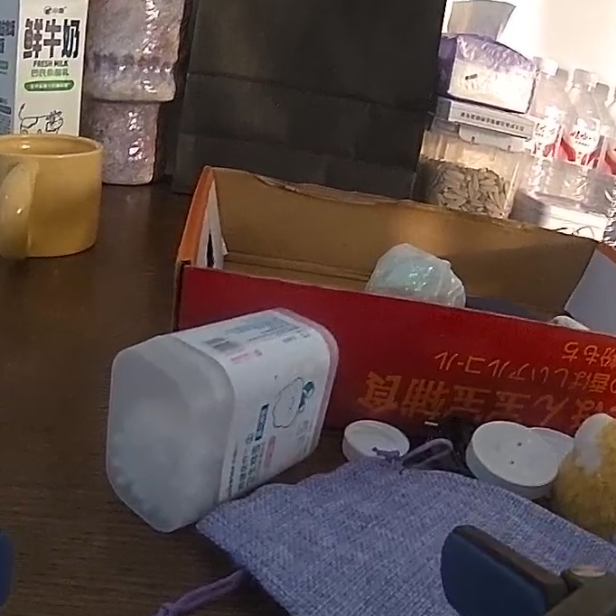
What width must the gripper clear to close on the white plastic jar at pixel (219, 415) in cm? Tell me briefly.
Best guess: 6.3 cm.
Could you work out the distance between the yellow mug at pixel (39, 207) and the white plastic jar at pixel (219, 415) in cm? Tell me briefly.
It's about 28.9 cm.
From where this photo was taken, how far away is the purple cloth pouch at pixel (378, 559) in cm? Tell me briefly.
Somewhere near 20.4 cm.
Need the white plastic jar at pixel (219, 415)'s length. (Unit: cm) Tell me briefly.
8.8 cm or so.
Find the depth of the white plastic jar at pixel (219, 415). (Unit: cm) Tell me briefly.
Approximately 21.6 cm.
